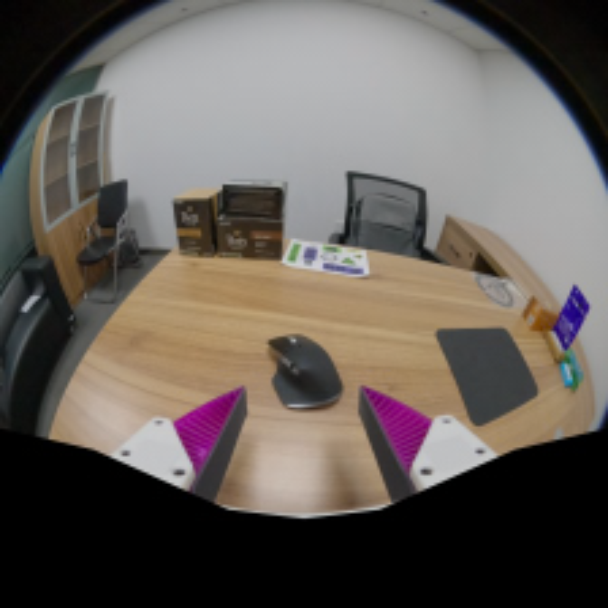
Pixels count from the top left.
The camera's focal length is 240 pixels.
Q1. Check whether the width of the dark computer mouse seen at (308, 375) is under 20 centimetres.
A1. Yes.

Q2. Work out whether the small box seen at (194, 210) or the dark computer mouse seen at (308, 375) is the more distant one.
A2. The small box.

